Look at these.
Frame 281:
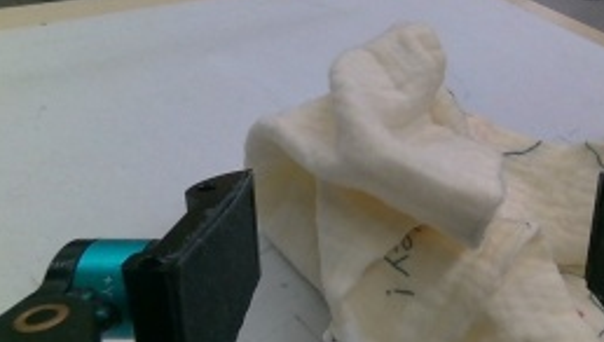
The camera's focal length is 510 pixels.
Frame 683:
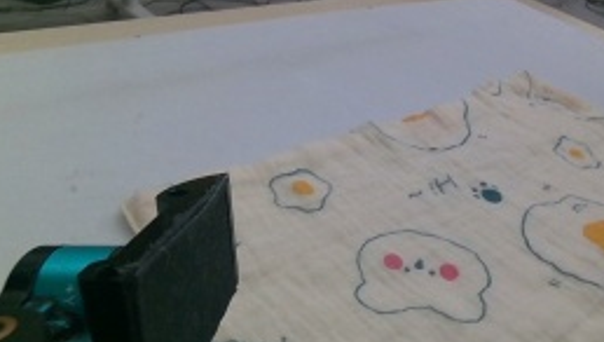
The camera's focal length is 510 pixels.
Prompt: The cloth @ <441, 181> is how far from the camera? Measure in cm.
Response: 25.2 cm

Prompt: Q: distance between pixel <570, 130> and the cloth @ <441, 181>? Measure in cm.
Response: 12.2 cm

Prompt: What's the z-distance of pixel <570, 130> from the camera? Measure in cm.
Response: 30.9 cm

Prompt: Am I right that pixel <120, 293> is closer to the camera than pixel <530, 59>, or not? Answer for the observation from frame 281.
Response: yes

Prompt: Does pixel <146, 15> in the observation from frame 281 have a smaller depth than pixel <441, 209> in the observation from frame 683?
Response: no

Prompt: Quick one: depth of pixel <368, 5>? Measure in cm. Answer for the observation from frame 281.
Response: 43.7 cm

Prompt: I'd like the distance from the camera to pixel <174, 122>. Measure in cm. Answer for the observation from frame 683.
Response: 27.2 cm

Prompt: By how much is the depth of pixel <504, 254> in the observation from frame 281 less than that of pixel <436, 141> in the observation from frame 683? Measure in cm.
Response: 12.7 cm

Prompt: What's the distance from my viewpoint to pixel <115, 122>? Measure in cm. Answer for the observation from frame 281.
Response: 26.8 cm

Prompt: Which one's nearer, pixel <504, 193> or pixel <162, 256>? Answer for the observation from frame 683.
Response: pixel <162, 256>

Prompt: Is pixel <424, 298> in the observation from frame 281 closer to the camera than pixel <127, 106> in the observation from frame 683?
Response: yes

